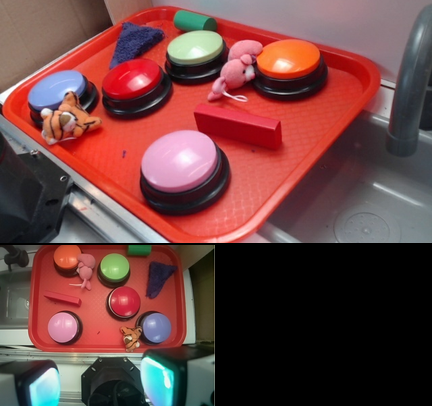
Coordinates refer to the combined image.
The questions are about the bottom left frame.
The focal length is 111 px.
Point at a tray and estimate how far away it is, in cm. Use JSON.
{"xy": [100, 340], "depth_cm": 29.0}
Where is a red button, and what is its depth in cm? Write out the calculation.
Pixel: (123, 302)
Edges: (108, 301), (140, 301)
Apparent size = 140 − 108 = 32 px
True size ≈ 7.9 cm
Depth = focal length × true size / apparent size = 111 × 7.9 / 32 = 27.4 cm
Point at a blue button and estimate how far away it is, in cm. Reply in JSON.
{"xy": [155, 327], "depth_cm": 26.7}
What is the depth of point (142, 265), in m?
0.30
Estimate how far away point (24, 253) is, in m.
0.28
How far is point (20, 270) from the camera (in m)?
0.32
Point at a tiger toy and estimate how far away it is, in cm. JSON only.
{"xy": [131, 338], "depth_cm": 26.6}
